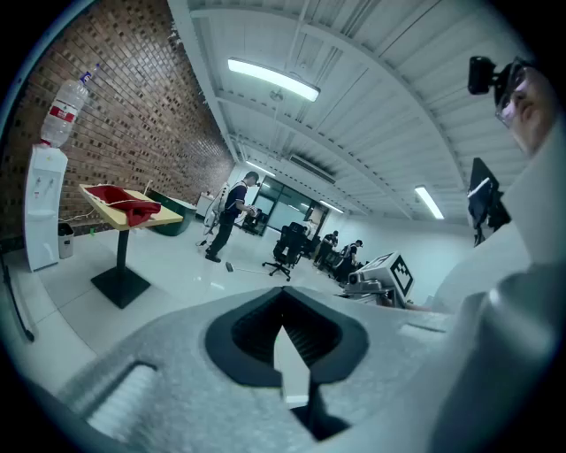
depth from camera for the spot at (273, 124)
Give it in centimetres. 258.6
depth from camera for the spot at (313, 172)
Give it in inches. 133.9
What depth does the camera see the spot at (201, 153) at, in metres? 2.629
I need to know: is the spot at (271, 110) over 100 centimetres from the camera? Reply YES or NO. YES
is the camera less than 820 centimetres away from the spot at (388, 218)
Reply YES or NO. YES
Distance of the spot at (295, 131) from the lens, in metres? 2.275
